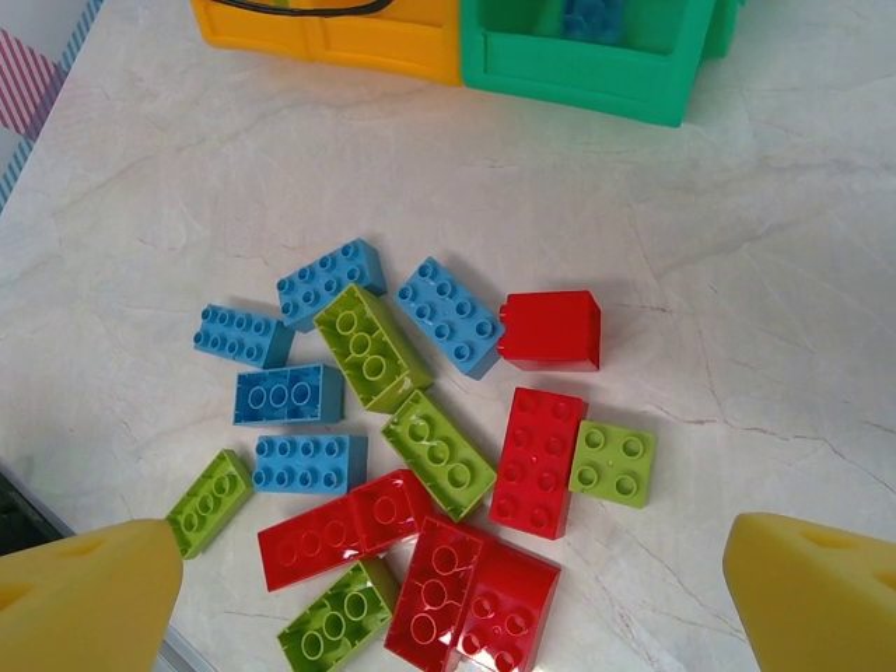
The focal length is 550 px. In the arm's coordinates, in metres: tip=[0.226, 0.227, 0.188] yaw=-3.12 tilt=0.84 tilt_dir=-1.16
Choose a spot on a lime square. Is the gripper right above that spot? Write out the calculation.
Lime square: at (612, 461)
Going straight down, the gripper lands at: (603, 520)
Gap right in the image ≈ 0.009 m
Gap up in the image ≈ 0.025 m
Image right, in the arm's axes = (cos(yaw), sin(yaw)) = (cos(-3.12), sin(-3.12)) = (-1.000, -0.022)
Image up, in the arm's axes = (-sin(yaw), cos(yaw)) = (0.022, -1.000)
Move = gap right * image right + gap up * image up = 0.009 * (-1.000, -0.022) + 0.025 * (0.022, -1.000) = (-0.008, -0.025) m
Target = tip + move = (0.226, 0.227) + (-0.008, -0.025) = (0.218, 0.202) m
Length of the move = sqrt((-0.008)^2 + (-0.025)^2) = 0.026 m
Lined up (within 0.02 m)? 0.026 >= 0.02, so no
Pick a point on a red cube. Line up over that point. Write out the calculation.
Red cube: at (552, 331)
Going straight down, the gripper lands at: (603, 520)
Gap right in the image ≈ -0.010 m
Gap up in the image ≈ 0.082 m
Image right, in the arm's axes = (cos(yaw), sin(yaw)) = (cos(-3.12), sin(-3.12)) = (-1.000, -0.022)
Image up, in the arm's axes = (-sin(yaw), cos(yaw)) = (0.022, -1.000)
Move = gap right * image right + gap up * image up = -0.010 * (-1.000, -0.022) + 0.082 * (0.022, -1.000) = (0.012, -0.082) m
Target = tip + move = (0.226, 0.227) + (0.012, -0.082) = (0.238, 0.145) m
Length of the move = sqrt(0.012^2 + (-0.082)^2) = 0.083 m
Lined up already (within 0.02 m)? 0.083 >= 0.02, so no
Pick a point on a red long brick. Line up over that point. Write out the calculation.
Red long brick: at (539, 459)
Going straight down, the gripper lands at: (603, 520)
Gap right in the image ≈ -0.023 m
Gap up in the image ≈ 0.027 m
Image right, in the arm's axes = (cos(yaw), sin(yaw)) = (cos(-3.12), sin(-3.12)) = (-1.000, -0.022)
Image up, in the arm's axes = (-sin(yaw), cos(yaw)) = (0.022, -1.000)
Move = gap right * image right + gap up * image up = -0.023 * (-1.000, -0.022) + 0.027 * (0.022, -1.000) = (0.024, -0.026) m
Target = tip + move = (0.226, 0.227) + (0.024, -0.026) = (0.250, 0.201) m
Length of the move = sqrt(0.024^2 + (-0.026)^2) = 0.035 m
Lined up already (within 0.02 m)? 0.035 >= 0.02, so no
